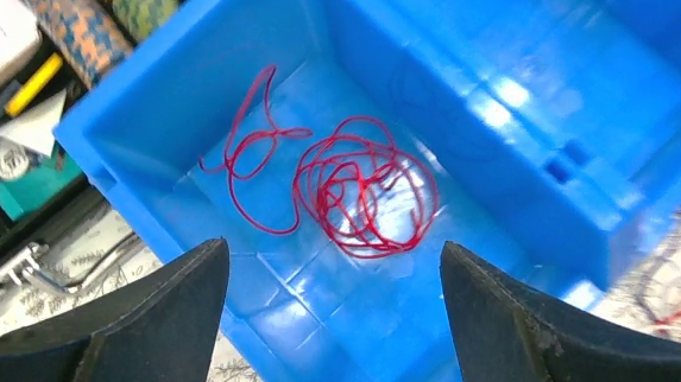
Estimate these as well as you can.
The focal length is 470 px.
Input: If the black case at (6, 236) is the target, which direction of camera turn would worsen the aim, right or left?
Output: right
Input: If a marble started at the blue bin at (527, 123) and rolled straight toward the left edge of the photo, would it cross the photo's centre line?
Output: yes
